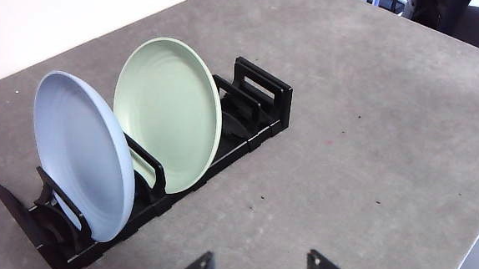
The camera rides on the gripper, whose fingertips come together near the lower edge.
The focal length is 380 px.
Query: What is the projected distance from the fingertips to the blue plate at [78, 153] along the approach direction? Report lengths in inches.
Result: 13.8 inches
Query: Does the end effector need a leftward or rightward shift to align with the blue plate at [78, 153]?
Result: left
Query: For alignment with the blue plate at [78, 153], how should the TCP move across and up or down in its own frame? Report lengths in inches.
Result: left: 9.1 inches, down: 2.2 inches
